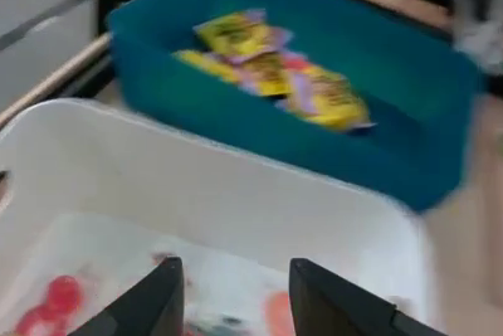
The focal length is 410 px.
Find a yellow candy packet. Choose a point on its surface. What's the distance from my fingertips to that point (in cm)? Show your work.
Where the fingertips would meet: at (238, 275), depth ≈ 11.0 cm
Yellow candy packet: at (235, 34), depth ≈ 38.2 cm
Forward = object depth − fingertip depth = 38.2 − 11.0 = 27.2 cm
Right of the fingertips ≈ 2.3 cm
Down from the fingertips ≈ -17.8 cm
Straight-line distance = √(forward² + right² + down²) = √(27.2² + 2.3² + (-17.8)²) = 32.6 cm
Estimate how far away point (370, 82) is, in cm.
38.5
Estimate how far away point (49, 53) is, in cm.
177.5
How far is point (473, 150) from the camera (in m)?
0.370
